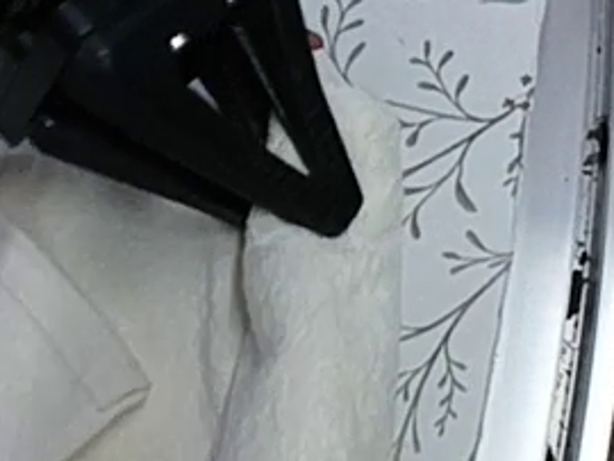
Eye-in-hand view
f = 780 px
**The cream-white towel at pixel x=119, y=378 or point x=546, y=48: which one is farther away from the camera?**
point x=546, y=48

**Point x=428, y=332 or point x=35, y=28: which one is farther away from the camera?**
point x=428, y=332

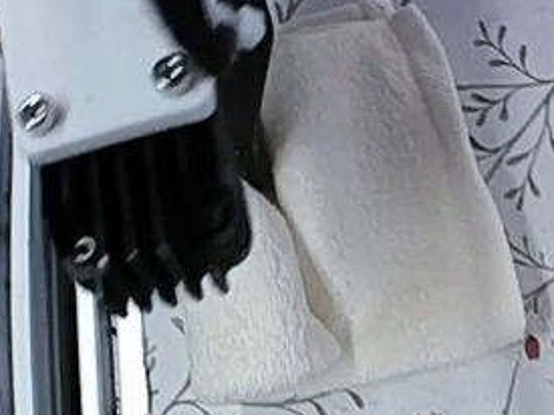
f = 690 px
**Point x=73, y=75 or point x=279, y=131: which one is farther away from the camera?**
point x=279, y=131

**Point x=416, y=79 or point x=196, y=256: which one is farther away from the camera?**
point x=416, y=79

